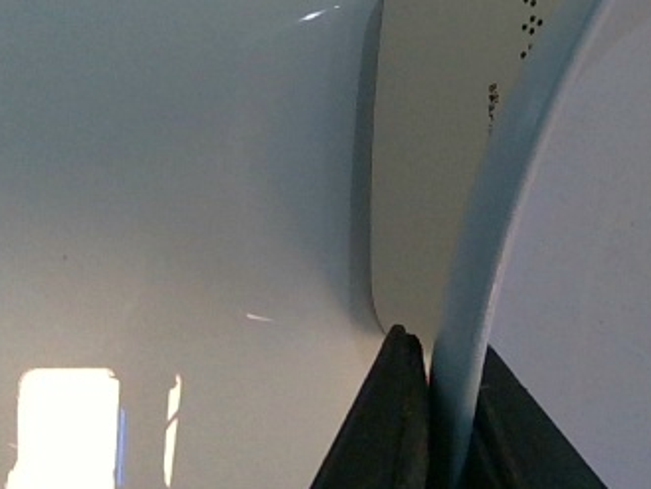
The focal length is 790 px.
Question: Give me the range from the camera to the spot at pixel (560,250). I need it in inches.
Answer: 4.6 inches

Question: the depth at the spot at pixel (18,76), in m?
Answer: 0.376 metres

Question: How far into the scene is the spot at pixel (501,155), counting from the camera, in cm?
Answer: 8.6 centimetres

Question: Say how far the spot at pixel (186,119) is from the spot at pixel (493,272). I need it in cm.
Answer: 35.1 centimetres

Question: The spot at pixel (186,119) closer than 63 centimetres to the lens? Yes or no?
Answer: yes

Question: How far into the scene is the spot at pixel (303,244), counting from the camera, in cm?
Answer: 44.9 centimetres

